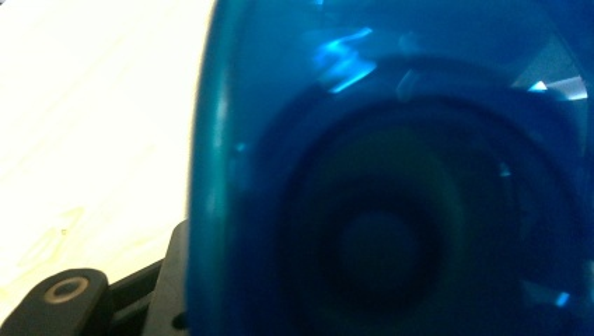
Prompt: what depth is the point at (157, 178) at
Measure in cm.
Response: Around 23.1 centimeters

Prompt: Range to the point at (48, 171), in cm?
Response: Around 23.7 centimeters

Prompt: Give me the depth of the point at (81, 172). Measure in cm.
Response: Around 23.5 centimeters

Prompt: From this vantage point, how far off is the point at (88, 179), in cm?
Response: Around 23.4 centimeters

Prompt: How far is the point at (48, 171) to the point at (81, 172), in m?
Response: Around 0.028 meters

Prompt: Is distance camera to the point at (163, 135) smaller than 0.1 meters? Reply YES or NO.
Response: NO

